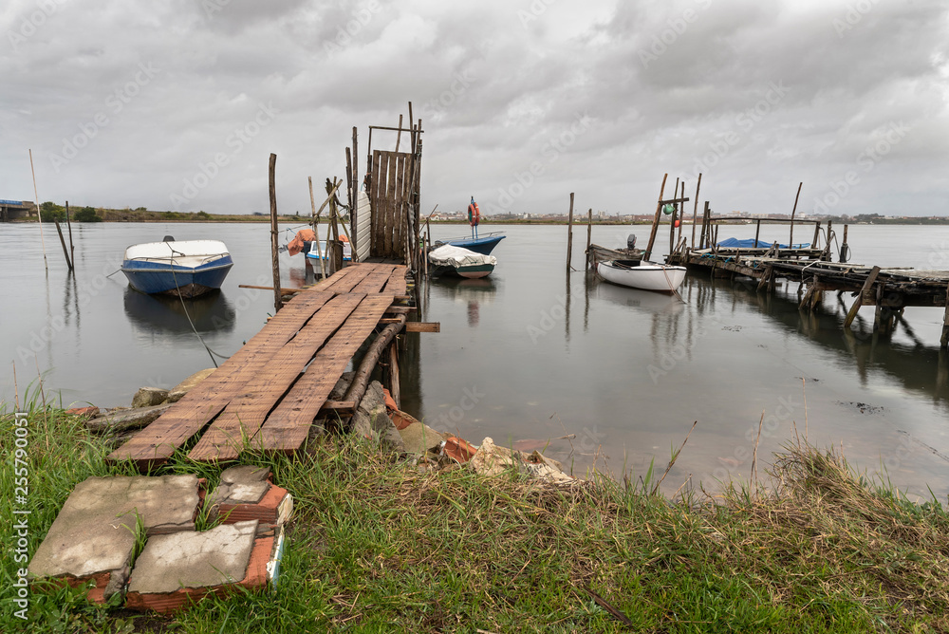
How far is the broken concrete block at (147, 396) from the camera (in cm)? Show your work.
Edge pixels: (132, 398), (168, 393)
Actual size: about 38.7 cm
Apparent size = sqrt((168 - 132)^2 + (398 - 393)^2) = 36 px
Focal length: about 530 px
Depth = focal length * actual size / apparent size = 530 * 38.7 / 36 = 569.8 cm
